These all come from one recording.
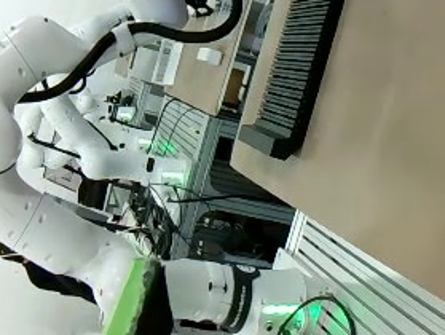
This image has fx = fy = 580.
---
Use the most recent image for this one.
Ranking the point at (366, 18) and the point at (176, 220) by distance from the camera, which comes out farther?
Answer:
point at (176, 220)
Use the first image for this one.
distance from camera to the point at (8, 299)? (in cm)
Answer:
498.0
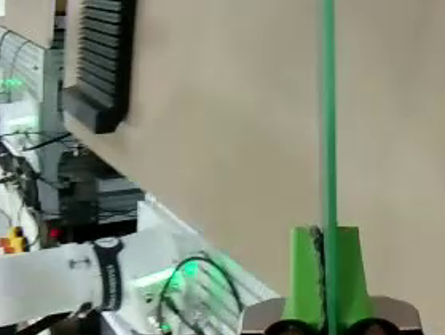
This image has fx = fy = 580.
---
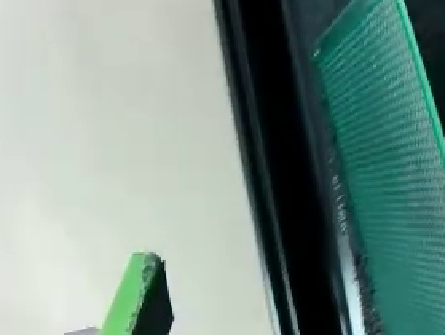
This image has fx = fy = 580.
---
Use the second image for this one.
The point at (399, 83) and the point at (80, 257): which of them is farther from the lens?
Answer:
point at (80, 257)
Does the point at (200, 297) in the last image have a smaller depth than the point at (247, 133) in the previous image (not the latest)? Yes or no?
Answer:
yes
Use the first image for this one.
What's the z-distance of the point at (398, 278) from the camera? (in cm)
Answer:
84.4
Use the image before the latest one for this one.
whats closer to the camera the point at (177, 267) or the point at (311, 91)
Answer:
point at (311, 91)
